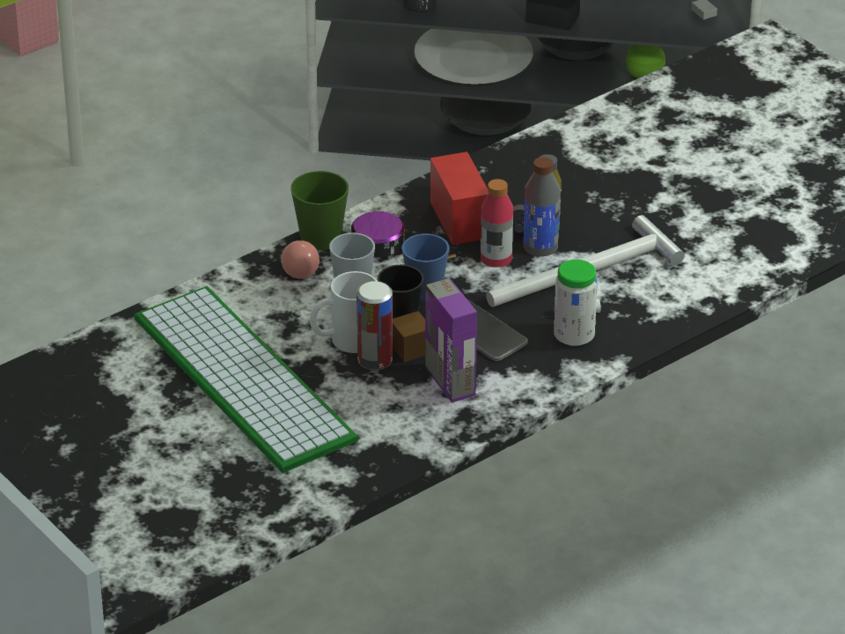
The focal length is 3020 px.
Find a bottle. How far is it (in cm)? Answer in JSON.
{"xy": [541, 210], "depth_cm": 471.4}
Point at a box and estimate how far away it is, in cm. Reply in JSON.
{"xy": [451, 340], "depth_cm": 441.4}
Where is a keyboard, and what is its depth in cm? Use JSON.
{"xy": [246, 379], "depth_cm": 450.1}
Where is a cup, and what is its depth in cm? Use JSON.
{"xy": [403, 288], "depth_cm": 463.0}
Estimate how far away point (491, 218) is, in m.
4.691
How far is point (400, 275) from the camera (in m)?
4.619
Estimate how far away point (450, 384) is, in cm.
446.6
